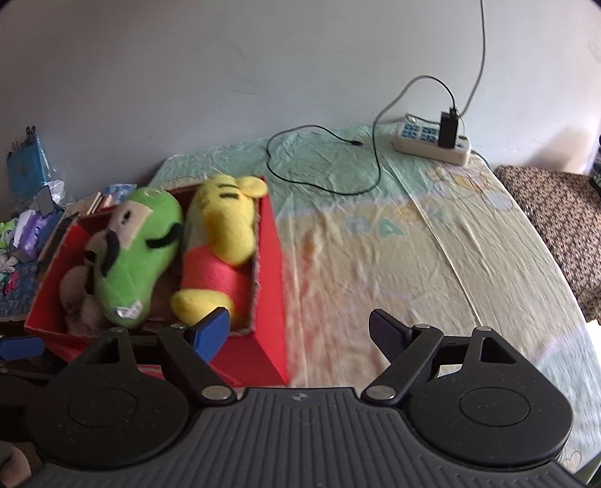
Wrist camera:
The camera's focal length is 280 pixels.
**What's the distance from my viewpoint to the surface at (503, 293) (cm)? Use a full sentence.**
The distance between the lens and the surface at (503, 293) is 29.0cm.

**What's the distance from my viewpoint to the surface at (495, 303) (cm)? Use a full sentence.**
The distance between the lens and the surface at (495, 303) is 28.4cm.

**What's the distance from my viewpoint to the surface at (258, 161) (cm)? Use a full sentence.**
The distance between the lens and the surface at (258, 161) is 57.9cm.

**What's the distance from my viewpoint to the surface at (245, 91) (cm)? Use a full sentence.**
The distance between the lens and the surface at (245, 91) is 57.5cm.

